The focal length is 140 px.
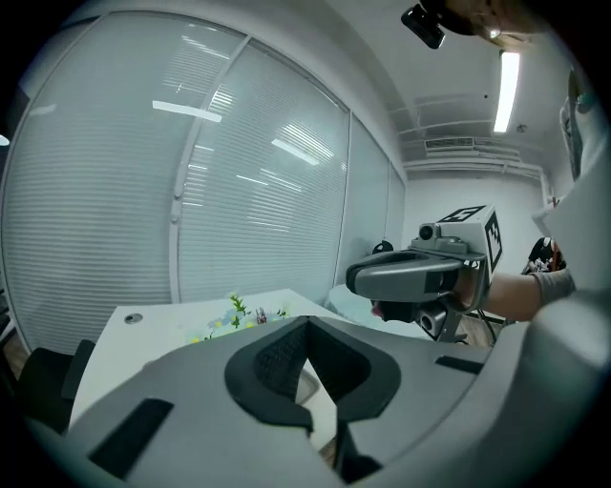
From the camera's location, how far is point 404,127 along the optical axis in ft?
6.356

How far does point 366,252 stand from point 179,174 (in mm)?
1695

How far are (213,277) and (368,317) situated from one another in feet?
2.620

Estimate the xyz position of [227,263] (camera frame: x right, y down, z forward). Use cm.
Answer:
(-38.8, 9.0, 66.4)

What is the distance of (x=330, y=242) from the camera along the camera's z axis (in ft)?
3.729

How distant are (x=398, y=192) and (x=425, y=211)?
2.596 feet

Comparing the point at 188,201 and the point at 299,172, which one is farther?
the point at 299,172

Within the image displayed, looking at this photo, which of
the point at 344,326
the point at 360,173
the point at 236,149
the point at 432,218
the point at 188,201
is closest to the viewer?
the point at 344,326

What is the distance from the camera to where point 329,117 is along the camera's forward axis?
37.39 inches

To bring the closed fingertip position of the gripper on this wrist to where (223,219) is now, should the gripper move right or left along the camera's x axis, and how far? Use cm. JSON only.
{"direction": "left", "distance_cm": 39.6}

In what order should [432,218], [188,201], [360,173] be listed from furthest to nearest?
[432,218]
[360,173]
[188,201]

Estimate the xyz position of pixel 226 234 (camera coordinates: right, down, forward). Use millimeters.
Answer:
(-381, -52, 645)

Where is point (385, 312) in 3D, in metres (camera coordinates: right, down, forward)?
(0.094, 0.079, 0.149)

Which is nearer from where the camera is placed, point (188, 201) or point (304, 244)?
point (188, 201)

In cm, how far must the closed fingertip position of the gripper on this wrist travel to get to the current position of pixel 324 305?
118.8

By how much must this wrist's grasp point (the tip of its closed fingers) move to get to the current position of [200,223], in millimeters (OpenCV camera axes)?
(-477, -153, 450)

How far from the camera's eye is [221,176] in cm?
58.2

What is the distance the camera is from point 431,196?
89.19 inches

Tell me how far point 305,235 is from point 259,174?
47.8 cm

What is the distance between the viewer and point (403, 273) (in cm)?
10.0

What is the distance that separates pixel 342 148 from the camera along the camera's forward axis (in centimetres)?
108.3

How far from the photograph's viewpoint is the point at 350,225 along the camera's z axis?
1287 mm

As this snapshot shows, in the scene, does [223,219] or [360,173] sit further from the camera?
[360,173]

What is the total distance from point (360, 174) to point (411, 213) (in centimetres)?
204.5

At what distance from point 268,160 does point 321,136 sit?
51.3cm

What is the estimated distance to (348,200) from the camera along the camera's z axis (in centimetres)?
122.0

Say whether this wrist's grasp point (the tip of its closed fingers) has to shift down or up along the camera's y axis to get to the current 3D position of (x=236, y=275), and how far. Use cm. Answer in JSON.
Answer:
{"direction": "down", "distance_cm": 10.5}
